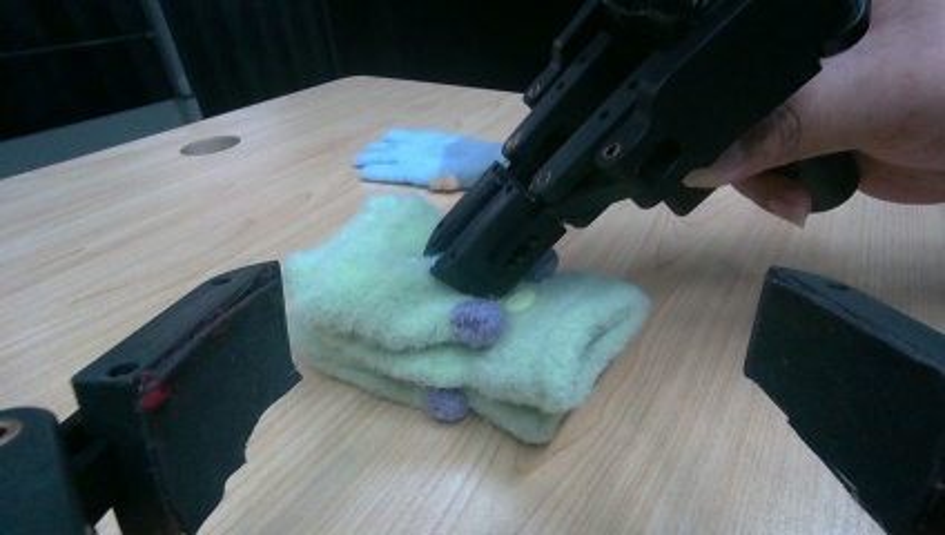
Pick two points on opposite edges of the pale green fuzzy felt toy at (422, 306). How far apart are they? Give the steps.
Actual size: about 10.1 cm
Edges: (296, 254), (595, 377)
Size in pixels = sqrt((595 - 296)^2 + (377 - 254)^2) = 323 px
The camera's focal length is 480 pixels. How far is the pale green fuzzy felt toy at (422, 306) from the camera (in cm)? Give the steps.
Depth = focal length * actual size / size in pixels = 480 * 10.1 / 323 = 15.0 cm
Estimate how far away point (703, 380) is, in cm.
16.8
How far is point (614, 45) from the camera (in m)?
0.146
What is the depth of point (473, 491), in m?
0.138
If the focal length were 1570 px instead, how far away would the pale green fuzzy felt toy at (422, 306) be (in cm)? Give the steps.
Depth = focal length * actual size / size in pixels = 1570 * 10.1 / 323 = 49.1 cm
